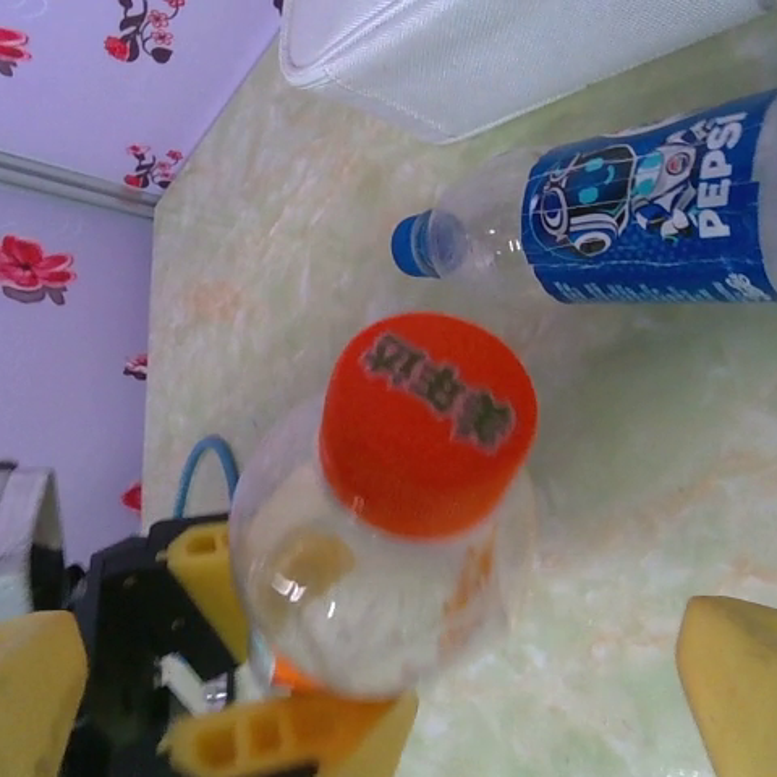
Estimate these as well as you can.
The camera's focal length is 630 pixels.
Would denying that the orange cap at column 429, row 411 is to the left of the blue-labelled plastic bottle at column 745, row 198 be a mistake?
yes

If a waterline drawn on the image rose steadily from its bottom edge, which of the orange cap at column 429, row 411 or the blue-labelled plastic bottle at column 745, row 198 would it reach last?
the blue-labelled plastic bottle

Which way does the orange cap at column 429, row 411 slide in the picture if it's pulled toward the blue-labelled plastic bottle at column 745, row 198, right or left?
right

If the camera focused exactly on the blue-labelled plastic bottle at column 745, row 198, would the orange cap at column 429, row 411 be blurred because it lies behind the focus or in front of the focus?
in front of the focus

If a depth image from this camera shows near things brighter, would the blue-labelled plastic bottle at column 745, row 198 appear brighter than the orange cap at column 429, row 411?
no

